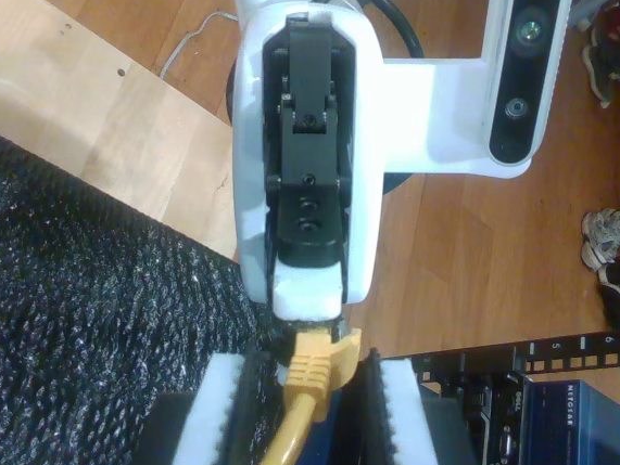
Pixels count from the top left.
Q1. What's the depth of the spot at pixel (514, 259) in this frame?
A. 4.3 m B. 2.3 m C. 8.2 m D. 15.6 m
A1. B.

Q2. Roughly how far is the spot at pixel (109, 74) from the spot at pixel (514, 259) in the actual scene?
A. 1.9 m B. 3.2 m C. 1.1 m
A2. A.

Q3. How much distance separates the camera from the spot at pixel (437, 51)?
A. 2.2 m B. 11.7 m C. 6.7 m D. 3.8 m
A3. A.

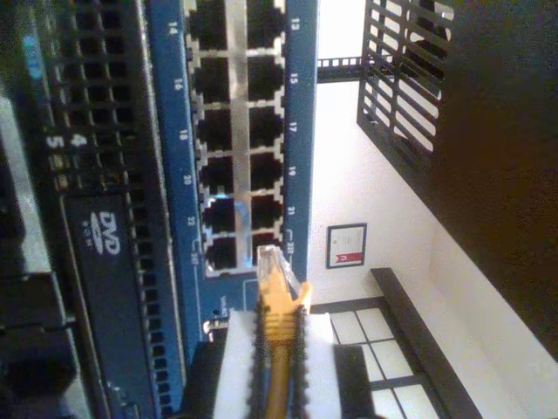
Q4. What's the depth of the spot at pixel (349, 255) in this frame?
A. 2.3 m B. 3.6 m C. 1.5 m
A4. B.

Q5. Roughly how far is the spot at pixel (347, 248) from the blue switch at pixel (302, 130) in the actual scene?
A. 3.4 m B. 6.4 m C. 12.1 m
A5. A.

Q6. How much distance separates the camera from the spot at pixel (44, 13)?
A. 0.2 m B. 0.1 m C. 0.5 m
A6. B.

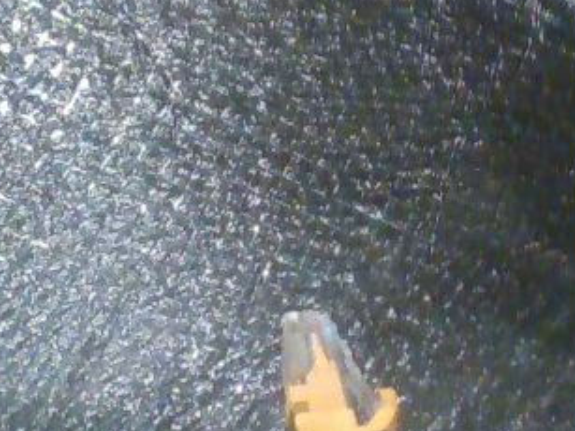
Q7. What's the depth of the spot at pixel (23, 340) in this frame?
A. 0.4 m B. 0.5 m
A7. A.

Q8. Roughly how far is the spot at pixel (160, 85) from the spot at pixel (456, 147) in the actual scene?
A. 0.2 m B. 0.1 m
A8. B.

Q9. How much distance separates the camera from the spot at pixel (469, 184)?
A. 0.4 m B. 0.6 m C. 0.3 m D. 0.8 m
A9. A.

